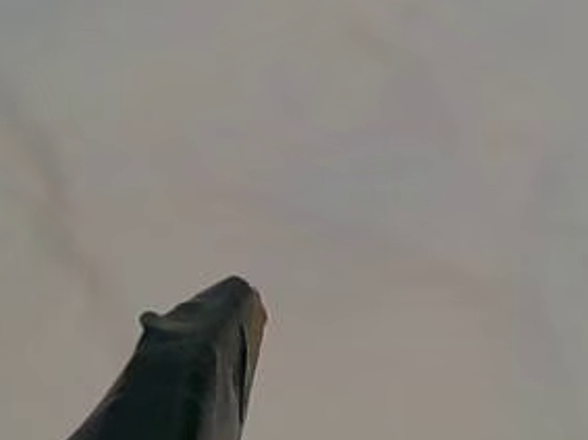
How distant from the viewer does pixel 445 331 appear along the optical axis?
1.447ft

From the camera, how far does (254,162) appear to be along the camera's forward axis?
1.781 ft

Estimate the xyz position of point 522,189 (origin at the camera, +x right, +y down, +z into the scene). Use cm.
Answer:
(14.1, -1.8, 51.4)

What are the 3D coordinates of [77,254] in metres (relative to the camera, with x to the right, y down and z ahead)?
(-0.124, 0.020, 0.497)

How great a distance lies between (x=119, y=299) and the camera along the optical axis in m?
0.471

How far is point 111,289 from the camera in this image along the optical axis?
0.476 meters

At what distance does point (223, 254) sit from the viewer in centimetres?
48.9

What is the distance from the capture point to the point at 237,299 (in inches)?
3.82

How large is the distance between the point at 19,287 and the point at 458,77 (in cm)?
32.8

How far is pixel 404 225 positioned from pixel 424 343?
86 mm

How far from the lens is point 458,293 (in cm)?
45.9

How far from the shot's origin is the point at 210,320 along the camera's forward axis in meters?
0.088

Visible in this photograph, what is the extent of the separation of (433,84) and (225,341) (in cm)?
53.2

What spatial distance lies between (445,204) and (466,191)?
1.7cm

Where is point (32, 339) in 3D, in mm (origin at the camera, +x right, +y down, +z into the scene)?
(-137, 63, 455)

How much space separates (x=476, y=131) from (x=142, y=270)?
235 millimetres

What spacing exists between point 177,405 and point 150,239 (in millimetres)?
433

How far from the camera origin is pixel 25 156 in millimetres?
560
